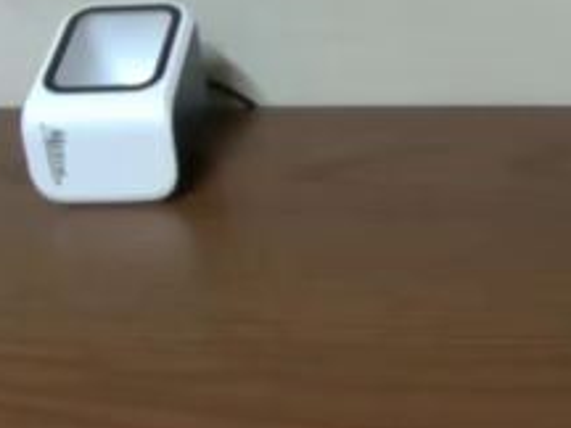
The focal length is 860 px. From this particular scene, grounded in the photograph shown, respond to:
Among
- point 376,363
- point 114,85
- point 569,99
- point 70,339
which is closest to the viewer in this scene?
point 376,363

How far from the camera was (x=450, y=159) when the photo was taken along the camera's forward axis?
55.2cm

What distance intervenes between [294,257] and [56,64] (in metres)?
0.20

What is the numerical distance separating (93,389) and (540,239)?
0.24 meters

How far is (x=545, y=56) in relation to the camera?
59.0 cm

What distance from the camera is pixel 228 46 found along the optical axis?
2.089 ft

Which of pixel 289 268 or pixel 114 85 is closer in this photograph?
pixel 289 268

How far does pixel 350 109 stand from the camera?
0.64m

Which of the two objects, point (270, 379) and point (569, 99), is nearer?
point (270, 379)

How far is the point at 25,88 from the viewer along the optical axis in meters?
0.69

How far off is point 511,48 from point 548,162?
0.10 metres

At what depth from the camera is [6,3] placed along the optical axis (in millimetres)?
660

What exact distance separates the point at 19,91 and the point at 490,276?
16.49 inches

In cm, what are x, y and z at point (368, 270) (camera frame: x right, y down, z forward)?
(4.5, 3.0, 45.0)

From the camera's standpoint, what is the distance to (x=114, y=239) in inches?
20.17

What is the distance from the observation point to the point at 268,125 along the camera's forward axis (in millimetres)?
631

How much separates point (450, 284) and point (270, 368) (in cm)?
10.2

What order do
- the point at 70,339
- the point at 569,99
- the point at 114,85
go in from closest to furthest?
1. the point at 70,339
2. the point at 114,85
3. the point at 569,99

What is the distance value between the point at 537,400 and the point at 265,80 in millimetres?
367

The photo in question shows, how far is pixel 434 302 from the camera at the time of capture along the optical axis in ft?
1.37

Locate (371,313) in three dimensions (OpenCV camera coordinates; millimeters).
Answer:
(43, 48, 417)

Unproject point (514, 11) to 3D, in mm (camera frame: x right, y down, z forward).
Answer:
(159, -140, 578)
